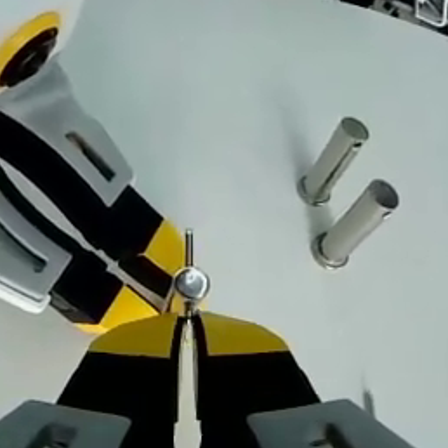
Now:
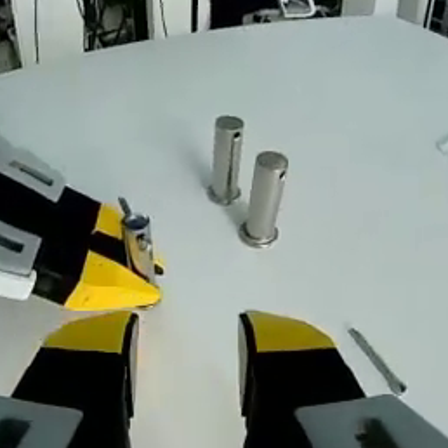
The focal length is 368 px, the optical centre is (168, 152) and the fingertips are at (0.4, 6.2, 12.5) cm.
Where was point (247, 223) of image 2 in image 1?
[325, 236]
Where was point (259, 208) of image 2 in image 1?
[345, 232]
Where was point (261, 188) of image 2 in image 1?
[358, 215]
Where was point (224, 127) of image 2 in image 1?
[348, 132]
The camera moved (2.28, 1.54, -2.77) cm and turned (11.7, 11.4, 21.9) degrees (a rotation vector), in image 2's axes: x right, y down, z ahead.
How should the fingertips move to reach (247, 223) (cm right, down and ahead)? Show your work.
Match in image 1: (325, 236)
Lens distortion: too large to triangulate
Depth by eye ~ 23.9 cm
Right of the camera ~ 5.3 cm
Down from the camera ~ 4.7 cm
From the fingertips = (right, down, depth) - fingertips = (5.3, 4.7, 23.9) - (0.4, 6.2, 12.5) = (4.9, -1.5, 11.4) cm
If I closed now, would that point be between the fingertips? no
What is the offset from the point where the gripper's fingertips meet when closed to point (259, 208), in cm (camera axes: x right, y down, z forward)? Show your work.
Match in image 1: (345, 232)
Lens distortion: too large to triangulate
Depth by eye ~ 22.1 cm
Right of the camera ~ 5.7 cm
Down from the camera ~ 3.5 cm
From the fingertips = (right, down, depth) - fingertips = (5.7, 3.5, 22.1) - (0.4, 6.2, 12.5) = (5.3, -2.7, 9.6) cm
If I closed now, would that point be between the fingertips? no
